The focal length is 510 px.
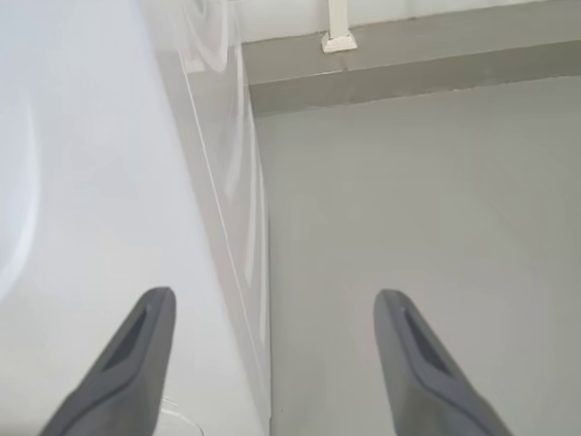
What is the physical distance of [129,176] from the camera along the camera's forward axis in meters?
0.259

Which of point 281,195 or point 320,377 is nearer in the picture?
point 320,377

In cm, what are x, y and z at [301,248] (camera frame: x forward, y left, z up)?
(69.2, -1.5, -4.3)

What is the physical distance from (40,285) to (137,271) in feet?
0.208

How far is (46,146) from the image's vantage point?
24.7 centimetres

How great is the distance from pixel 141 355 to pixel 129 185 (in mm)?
195

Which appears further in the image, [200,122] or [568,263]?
[568,263]

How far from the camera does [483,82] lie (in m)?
1.026

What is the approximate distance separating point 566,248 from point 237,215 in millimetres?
445

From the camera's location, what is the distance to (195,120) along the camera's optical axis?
0.943 ft

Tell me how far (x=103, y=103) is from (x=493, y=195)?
62.3cm

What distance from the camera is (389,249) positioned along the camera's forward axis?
26.39 inches

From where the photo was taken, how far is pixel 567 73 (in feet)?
3.312

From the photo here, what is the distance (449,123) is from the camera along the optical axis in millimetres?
912

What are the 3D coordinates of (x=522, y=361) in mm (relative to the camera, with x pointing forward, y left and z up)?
(511, -231, -144)

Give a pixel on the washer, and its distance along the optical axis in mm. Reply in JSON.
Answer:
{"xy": [66, 159], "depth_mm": 251}

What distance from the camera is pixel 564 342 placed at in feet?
1.717

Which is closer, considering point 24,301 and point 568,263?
point 24,301
